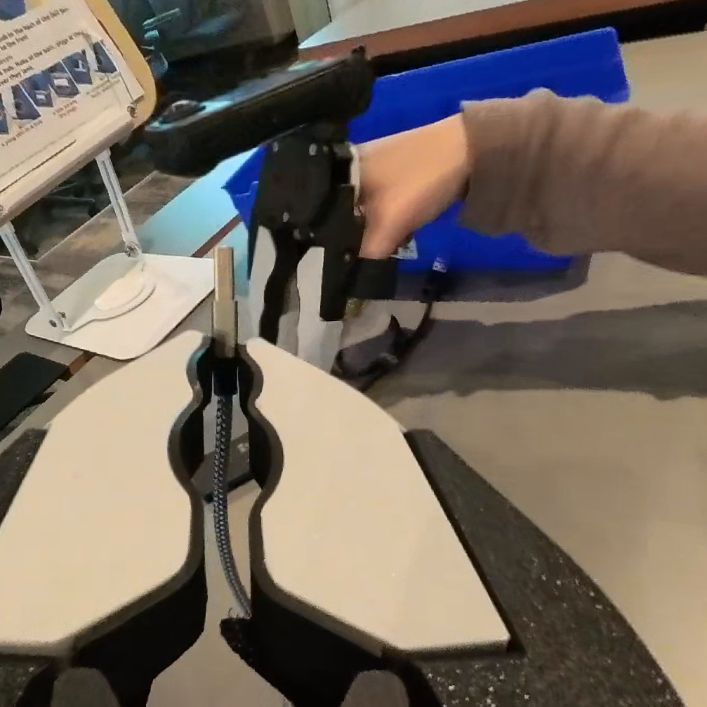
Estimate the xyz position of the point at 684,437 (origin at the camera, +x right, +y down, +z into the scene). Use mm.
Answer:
(166, 46, 343)

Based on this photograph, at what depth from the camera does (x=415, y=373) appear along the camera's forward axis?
42.0 centimetres

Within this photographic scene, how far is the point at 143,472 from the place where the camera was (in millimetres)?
80

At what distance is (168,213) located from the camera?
771 mm

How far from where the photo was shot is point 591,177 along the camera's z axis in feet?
1.093

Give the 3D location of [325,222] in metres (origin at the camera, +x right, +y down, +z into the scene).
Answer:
(-0.020, -0.070, 0.315)

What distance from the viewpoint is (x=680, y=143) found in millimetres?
326

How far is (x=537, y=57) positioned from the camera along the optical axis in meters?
0.560

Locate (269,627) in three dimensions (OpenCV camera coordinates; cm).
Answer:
(-1.1, 3.5, 7.0)

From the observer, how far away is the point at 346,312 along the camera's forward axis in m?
0.337

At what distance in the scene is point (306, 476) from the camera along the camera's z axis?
8.5 cm

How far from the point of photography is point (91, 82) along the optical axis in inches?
20.99
